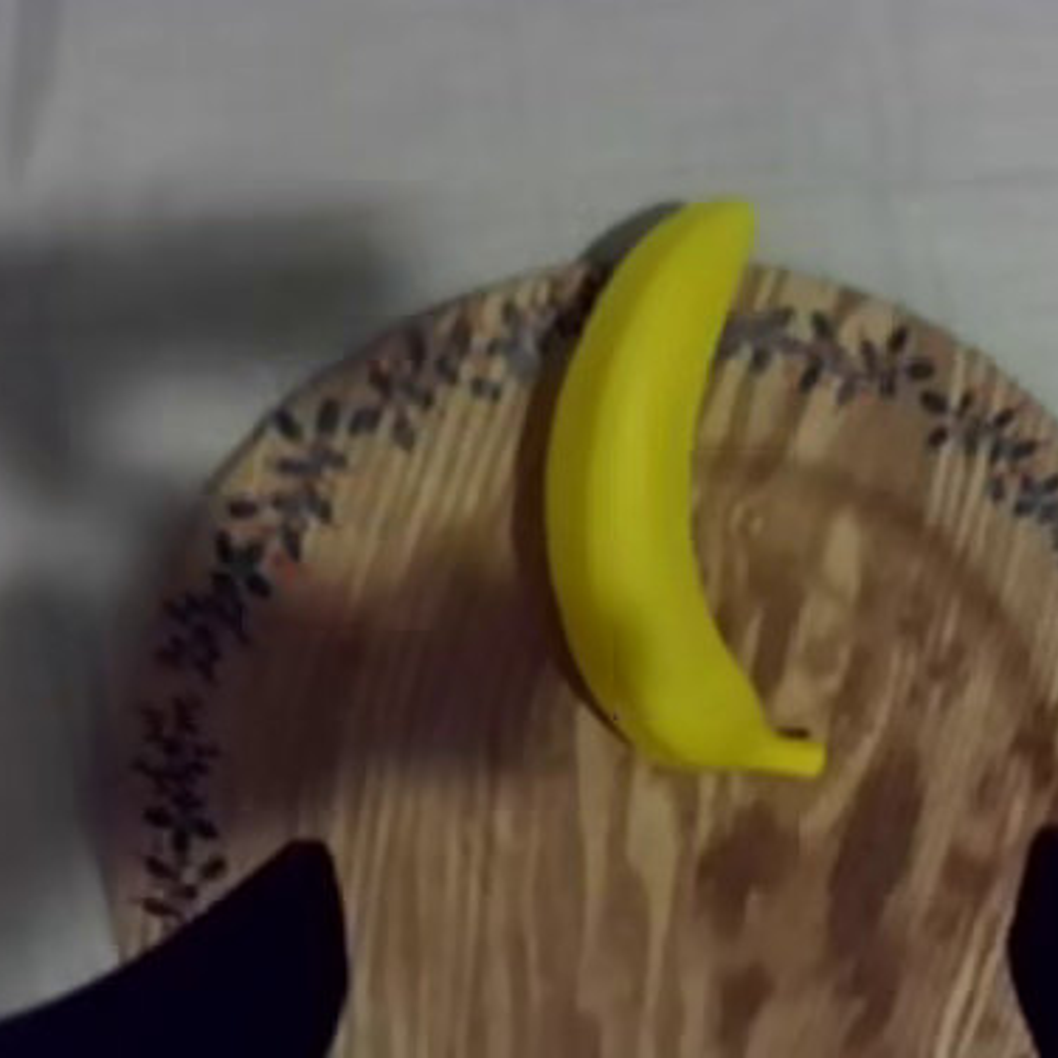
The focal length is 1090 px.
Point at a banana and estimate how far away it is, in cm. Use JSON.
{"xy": [645, 536], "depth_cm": 27.6}
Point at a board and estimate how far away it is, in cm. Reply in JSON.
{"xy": [893, 873], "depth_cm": 32.9}
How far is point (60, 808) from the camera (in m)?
0.281
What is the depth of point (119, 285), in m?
0.281
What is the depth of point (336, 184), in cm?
29.7
